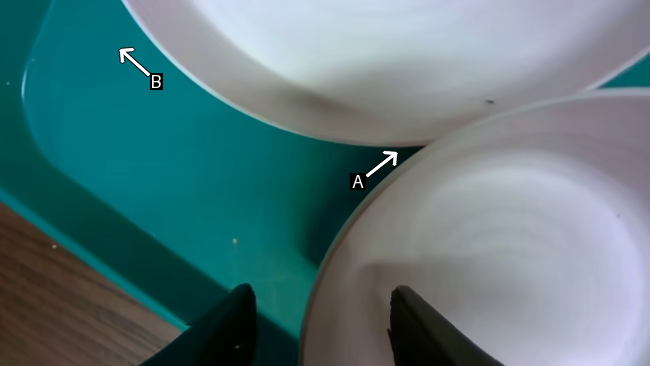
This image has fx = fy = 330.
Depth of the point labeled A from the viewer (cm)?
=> 11.4
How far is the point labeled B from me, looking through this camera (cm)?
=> 12.3
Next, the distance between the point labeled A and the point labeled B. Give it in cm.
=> 10.9
